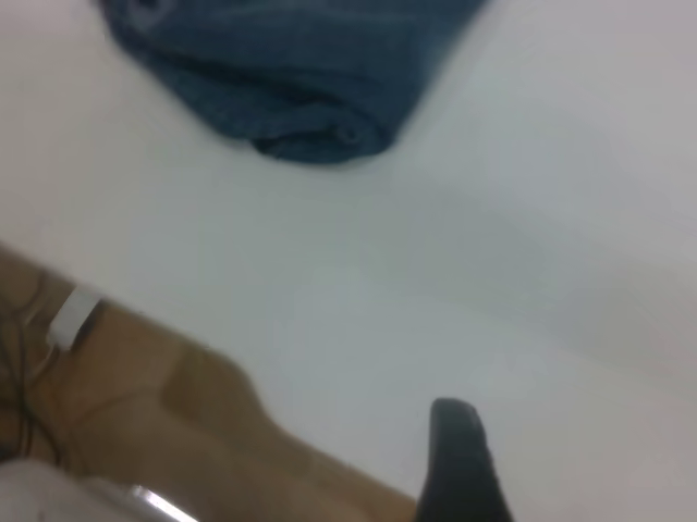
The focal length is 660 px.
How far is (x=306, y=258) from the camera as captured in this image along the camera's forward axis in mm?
434

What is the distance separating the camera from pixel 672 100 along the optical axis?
44.1 cm

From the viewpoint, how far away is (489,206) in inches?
16.96

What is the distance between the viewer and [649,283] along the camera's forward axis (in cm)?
40.0

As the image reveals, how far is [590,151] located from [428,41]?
13.6 cm

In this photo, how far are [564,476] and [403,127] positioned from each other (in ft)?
0.80

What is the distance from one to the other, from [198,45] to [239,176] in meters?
0.10

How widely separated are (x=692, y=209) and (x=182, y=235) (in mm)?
327

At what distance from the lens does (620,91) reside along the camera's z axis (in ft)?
1.47

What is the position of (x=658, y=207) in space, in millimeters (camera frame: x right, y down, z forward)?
(196, -38, 416)

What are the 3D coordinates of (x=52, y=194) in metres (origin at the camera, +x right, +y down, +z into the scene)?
(-0.206, -0.052, 0.474)

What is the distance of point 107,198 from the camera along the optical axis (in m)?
0.47

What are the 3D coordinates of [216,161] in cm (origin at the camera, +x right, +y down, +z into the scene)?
(-8.9, -7.5, 46.9)

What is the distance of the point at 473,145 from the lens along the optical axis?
0.45 meters

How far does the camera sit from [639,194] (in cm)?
42.1

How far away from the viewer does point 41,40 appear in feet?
1.73

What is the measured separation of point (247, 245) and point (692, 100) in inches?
12.13

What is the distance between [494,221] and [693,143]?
0.14 metres
